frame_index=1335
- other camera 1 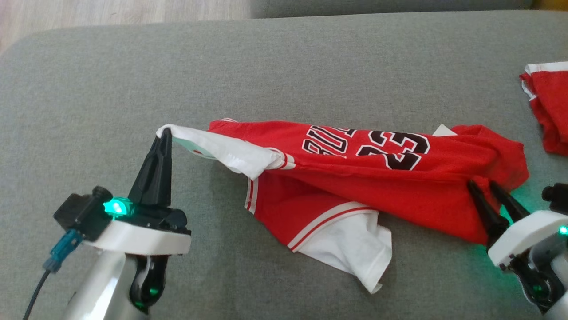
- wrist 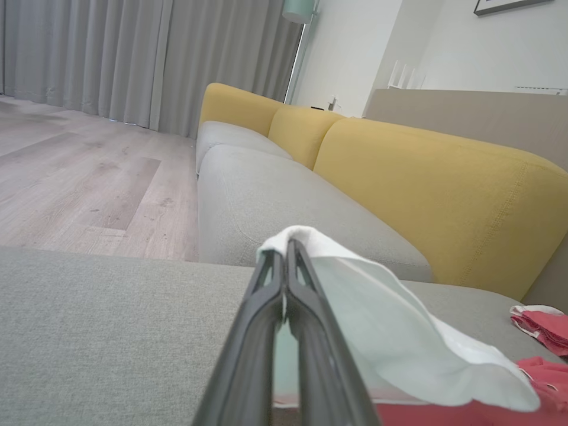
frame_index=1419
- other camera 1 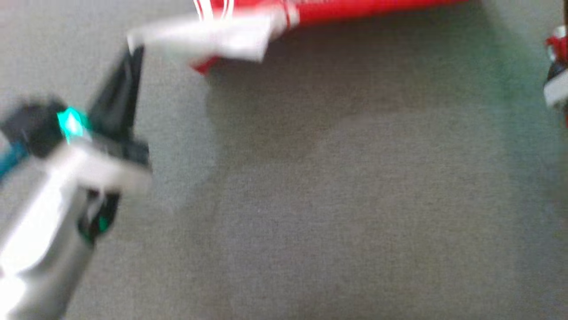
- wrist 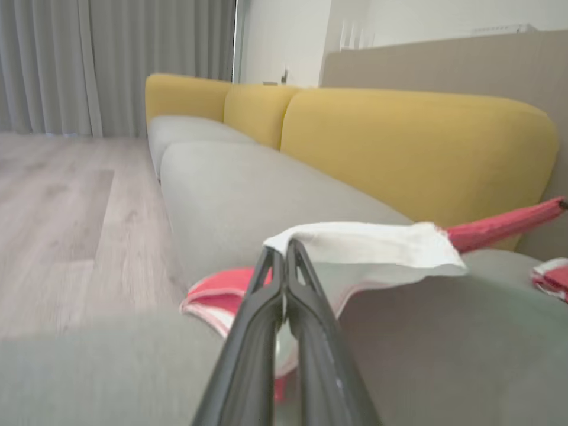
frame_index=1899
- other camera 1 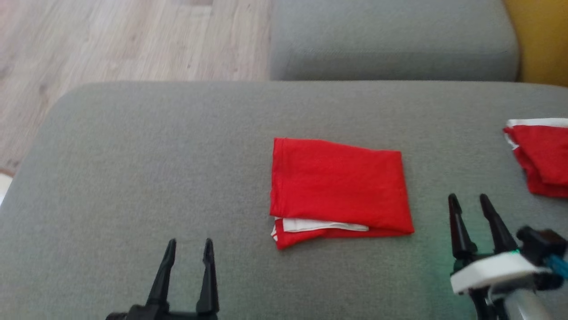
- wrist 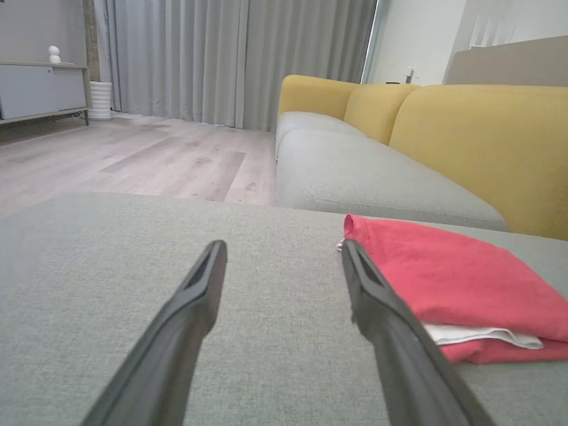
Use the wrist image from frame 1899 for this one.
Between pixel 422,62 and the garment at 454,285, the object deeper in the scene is pixel 422,62.
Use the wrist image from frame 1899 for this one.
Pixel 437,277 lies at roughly 0.9 feet from the camera.
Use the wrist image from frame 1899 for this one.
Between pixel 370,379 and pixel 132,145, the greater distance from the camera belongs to pixel 132,145.
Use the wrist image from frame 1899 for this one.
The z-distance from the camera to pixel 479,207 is 2.4 feet.
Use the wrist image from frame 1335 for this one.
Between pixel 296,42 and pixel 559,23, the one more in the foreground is pixel 559,23.
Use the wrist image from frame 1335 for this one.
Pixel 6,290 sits 0.8 feet from the camera.
